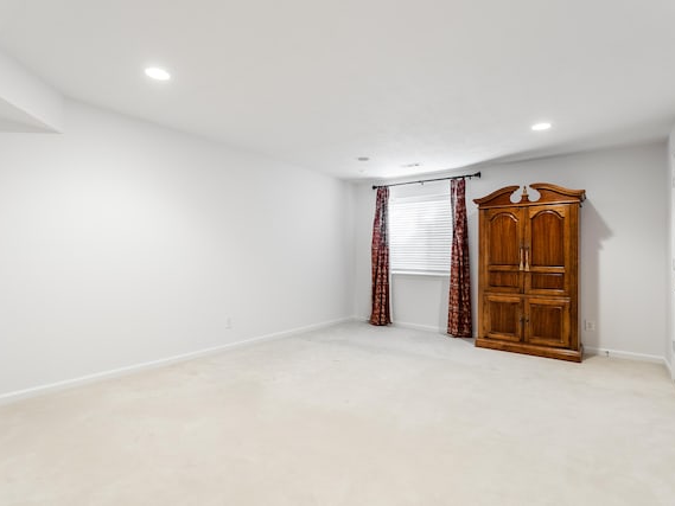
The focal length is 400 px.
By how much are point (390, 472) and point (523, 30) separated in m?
2.49

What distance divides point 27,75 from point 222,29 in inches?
62.5

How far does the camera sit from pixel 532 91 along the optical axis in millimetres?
3045

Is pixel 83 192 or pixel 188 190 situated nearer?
pixel 83 192

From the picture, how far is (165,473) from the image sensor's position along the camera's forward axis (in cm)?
206

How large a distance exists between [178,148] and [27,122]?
1323mm

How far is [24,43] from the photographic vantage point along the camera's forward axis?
2.35m

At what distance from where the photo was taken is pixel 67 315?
129 inches

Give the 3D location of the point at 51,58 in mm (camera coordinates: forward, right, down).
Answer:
(2546, -1842, -1253)

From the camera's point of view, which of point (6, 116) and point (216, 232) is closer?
point (6, 116)

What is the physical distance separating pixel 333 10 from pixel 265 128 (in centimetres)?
205

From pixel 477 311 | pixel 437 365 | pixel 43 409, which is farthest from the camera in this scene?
pixel 477 311

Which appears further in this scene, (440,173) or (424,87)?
(440,173)

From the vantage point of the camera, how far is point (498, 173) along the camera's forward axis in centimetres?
537

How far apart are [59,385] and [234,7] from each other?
123 inches

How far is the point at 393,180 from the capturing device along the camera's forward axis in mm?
6382

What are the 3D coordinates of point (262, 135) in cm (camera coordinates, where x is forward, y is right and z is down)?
(420, -79, -123)

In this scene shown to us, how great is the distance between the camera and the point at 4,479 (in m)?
1.98

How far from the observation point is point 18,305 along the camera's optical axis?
3015 mm

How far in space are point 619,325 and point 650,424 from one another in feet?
7.05

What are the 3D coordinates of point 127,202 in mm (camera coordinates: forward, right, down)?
(3668, -1942, -472)

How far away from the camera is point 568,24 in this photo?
2165mm

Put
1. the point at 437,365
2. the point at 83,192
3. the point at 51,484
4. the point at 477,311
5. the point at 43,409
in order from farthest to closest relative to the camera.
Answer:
the point at 477,311 > the point at 437,365 > the point at 83,192 > the point at 43,409 > the point at 51,484
